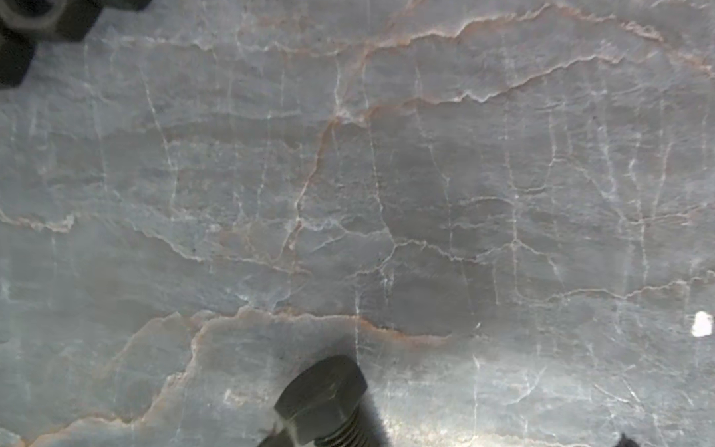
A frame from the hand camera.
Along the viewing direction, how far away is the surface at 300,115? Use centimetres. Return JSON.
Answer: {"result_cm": 14.9}
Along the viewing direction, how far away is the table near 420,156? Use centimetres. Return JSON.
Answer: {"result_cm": 14.6}
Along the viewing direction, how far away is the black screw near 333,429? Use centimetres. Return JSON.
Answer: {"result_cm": 13.3}
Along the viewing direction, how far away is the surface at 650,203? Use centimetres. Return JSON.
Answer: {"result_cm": 13.8}
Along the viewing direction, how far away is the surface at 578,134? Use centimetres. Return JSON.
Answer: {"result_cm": 13.9}
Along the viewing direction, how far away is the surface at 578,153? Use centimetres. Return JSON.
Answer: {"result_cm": 14.0}
